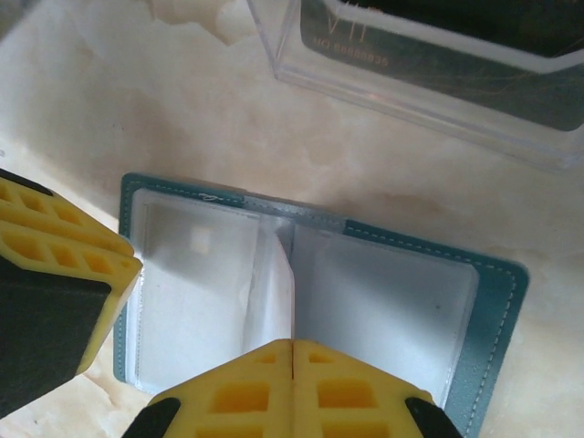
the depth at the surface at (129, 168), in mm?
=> roughly 158 mm
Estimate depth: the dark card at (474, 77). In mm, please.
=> roughly 111 mm
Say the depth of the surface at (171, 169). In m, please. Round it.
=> roughly 0.15 m
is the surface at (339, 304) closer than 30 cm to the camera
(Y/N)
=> Y
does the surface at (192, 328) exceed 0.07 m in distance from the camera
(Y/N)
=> Y
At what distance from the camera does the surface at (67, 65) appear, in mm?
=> roughly 157 mm
